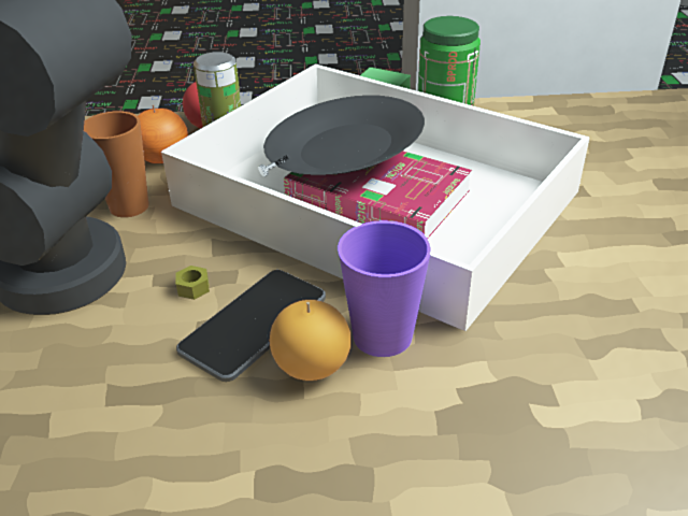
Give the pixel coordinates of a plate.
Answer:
(344,134)

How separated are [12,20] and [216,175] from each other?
29.6 centimetres

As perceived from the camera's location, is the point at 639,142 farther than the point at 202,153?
Yes

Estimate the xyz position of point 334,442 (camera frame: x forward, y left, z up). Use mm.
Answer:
(599, 8, -153)

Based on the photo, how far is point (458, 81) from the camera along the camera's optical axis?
37.18 inches

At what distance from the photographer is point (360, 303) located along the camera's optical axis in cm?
63.4

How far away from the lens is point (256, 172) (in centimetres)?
93.9

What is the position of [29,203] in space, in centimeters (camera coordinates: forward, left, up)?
(64.8, 28.1, 4.9)

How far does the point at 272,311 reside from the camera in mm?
717

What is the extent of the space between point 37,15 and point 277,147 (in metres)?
0.385

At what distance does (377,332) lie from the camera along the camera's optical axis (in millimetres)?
652

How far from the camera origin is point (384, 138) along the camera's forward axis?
0.903m

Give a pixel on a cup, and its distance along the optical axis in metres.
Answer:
(384, 296), 0.617 metres

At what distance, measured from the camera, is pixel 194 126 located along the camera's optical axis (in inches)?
41.38

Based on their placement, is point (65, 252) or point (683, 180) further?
point (683, 180)

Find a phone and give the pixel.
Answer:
(244,326)

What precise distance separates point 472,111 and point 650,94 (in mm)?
369

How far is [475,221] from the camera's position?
0.842 meters

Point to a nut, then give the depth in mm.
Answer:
(191, 282), 767 mm

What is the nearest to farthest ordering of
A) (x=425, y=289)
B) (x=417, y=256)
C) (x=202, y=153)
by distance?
(x=417, y=256)
(x=425, y=289)
(x=202, y=153)

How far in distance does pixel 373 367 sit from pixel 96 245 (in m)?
0.325
